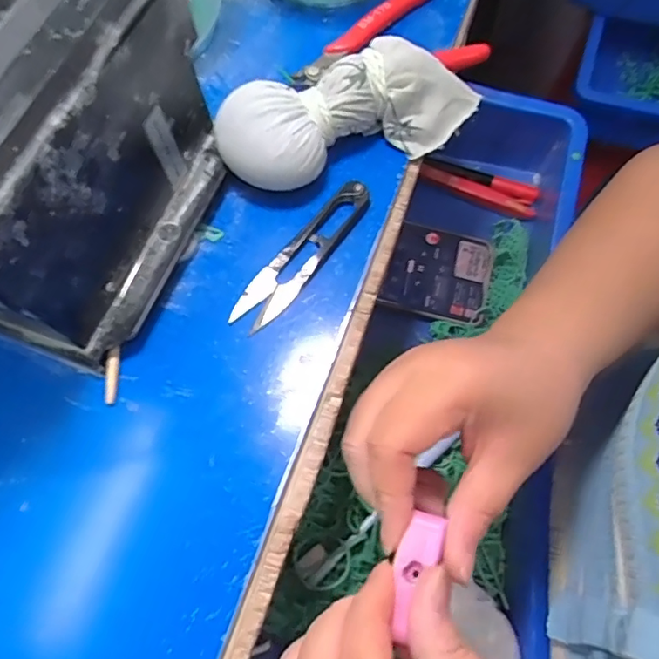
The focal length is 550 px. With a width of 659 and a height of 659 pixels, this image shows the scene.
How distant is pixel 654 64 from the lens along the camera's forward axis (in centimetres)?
65.1

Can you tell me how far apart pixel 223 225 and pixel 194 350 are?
76 millimetres

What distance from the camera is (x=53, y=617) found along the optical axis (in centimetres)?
24.5

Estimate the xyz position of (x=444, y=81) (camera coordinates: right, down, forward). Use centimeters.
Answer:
(6.7, -14.4, 31.4)

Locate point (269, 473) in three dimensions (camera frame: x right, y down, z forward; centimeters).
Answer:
(-2.8, 6.8, 26.3)

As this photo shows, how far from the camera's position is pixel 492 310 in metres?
0.436

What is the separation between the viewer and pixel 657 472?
23.7cm

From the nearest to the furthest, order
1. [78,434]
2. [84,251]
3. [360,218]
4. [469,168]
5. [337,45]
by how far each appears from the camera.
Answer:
[84,251]
[78,434]
[360,218]
[337,45]
[469,168]

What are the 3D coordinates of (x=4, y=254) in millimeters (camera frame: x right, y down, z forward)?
(-116, -27, 200)

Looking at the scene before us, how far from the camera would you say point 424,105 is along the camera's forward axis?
0.310 metres

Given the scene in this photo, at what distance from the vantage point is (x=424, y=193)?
1.550 ft

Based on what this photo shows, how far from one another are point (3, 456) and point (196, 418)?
95mm

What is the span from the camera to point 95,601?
0.808 feet

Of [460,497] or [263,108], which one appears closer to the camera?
[460,497]

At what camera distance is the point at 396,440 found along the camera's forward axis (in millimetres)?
205

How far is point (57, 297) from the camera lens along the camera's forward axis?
24.2 centimetres

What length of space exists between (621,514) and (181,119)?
0.955 ft

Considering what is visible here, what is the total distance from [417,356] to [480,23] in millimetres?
824

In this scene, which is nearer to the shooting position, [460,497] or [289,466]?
[460,497]

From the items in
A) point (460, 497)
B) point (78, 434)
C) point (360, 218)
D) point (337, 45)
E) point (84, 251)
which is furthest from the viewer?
point (337, 45)

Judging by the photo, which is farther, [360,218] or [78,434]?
[360,218]

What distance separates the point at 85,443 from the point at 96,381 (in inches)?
1.23

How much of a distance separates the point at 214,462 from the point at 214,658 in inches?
3.15
